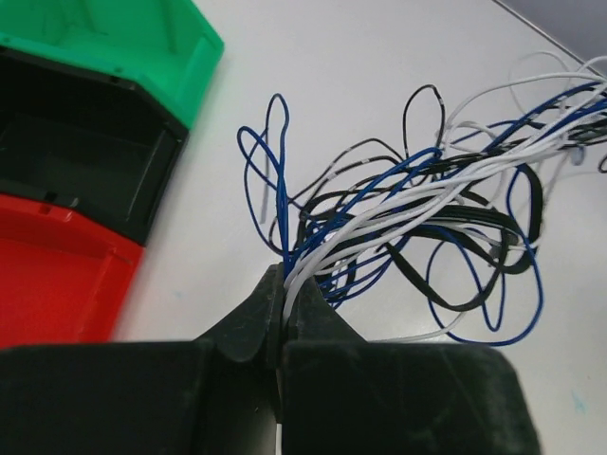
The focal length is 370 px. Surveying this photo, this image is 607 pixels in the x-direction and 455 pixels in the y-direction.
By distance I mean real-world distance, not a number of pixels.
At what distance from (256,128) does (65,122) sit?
0.607 ft

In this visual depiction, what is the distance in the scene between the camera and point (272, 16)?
0.469m

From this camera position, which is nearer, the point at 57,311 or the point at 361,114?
the point at 57,311

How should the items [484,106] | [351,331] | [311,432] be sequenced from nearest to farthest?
[311,432] < [351,331] < [484,106]

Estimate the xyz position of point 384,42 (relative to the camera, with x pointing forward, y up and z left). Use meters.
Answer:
(0.486, 0.251, -0.103)

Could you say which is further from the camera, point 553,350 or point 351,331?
point 553,350

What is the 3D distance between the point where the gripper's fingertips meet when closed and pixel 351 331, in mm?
71

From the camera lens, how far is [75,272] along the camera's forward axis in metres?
0.309

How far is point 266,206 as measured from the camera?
0.367 metres

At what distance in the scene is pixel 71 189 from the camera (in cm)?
33.7

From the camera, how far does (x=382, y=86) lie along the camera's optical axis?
0.454m

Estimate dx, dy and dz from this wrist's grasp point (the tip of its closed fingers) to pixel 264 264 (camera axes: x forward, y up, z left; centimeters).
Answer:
(19.3, -1.3, 3.3)

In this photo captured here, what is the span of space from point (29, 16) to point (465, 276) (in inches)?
19.08

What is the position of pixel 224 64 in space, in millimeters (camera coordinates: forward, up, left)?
(425, 193, 94)

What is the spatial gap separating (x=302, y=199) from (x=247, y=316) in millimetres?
290

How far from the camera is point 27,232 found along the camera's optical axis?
283mm

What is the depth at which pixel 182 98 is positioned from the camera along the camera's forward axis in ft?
1.129

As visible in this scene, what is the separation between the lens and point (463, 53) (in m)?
0.505

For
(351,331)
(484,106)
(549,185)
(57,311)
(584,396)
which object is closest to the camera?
(351,331)

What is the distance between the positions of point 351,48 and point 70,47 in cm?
32.1

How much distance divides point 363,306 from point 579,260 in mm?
259

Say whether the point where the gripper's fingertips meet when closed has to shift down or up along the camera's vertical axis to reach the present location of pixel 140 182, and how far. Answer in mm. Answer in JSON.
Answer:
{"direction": "up", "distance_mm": 58}

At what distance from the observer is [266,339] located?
7.6cm

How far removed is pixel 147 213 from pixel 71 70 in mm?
129

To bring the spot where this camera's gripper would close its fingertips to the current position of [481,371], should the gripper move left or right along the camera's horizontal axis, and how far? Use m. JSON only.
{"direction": "right", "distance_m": 0.021}

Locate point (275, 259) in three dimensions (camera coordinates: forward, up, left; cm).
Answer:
(34.7, -2.5, 2.9)

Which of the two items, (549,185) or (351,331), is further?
(549,185)
